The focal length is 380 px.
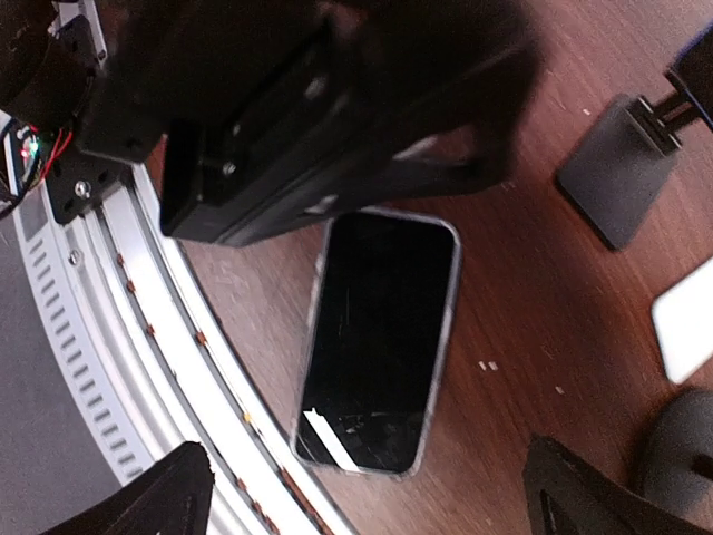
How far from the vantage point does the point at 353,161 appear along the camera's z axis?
0.053 metres

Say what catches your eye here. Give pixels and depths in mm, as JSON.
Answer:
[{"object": "metal rail", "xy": [134, 334], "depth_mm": 204}]

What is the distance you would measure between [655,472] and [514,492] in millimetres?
116

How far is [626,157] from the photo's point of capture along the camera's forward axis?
21.7 cm

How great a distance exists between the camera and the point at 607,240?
211 millimetres

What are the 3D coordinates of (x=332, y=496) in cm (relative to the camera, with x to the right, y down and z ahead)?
(-1.8, 14.0, 19.8)

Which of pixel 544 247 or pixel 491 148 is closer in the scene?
pixel 491 148

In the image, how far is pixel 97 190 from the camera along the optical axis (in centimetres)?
20.5

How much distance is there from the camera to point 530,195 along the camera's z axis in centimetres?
22.0

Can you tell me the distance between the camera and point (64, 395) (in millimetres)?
197

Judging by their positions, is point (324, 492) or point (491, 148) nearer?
point (491, 148)

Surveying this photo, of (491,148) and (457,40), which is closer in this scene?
(457,40)

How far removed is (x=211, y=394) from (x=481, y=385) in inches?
6.30

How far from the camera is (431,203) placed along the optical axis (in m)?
0.218

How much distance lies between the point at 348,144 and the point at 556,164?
22.4 cm

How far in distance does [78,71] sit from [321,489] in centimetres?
33.0

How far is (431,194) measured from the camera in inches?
3.98

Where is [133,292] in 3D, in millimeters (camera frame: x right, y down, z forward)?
(-147, 18, 212)
